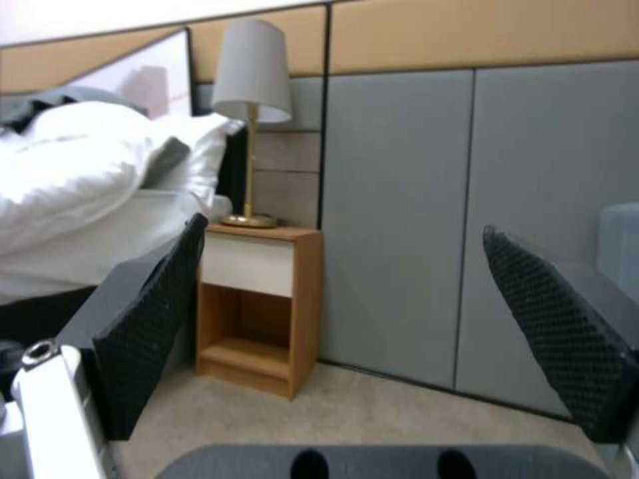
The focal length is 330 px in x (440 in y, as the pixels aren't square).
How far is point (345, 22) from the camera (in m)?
1.278
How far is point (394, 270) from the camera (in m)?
1.263
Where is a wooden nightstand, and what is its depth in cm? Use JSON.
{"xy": [259, 306], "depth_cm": 143.9}
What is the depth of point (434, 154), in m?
1.185
